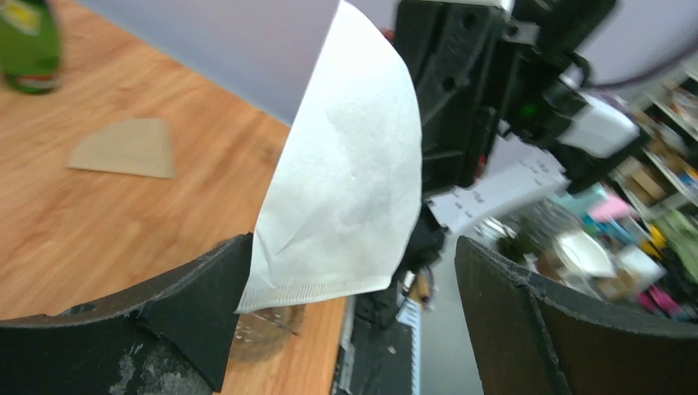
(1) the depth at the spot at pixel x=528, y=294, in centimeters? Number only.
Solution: 8.7
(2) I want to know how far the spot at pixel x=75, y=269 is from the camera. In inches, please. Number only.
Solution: 14.4
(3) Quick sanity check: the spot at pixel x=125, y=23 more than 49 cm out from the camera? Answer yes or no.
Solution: yes
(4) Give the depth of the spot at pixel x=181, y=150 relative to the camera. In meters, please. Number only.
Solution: 0.535
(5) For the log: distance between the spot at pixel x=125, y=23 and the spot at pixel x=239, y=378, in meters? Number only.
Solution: 0.696
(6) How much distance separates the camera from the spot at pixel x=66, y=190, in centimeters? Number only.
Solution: 41.0
